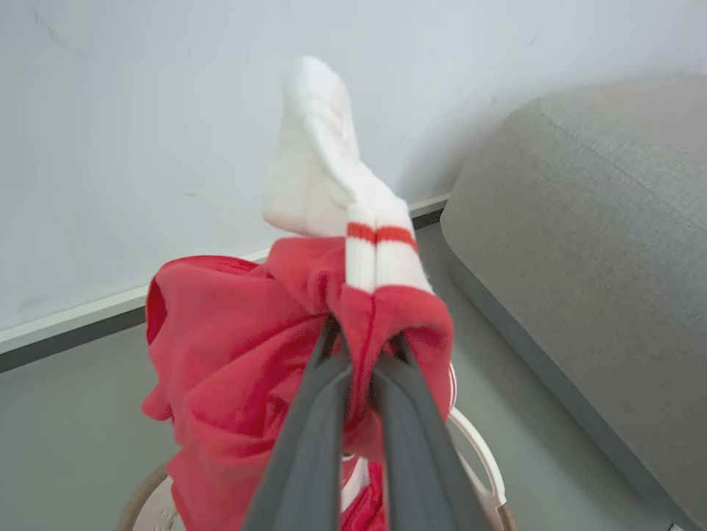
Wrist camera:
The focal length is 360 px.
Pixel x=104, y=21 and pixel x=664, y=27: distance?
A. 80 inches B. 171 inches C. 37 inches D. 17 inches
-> C
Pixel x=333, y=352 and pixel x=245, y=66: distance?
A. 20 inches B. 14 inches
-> B
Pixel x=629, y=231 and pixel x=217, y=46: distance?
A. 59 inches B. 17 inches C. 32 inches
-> B
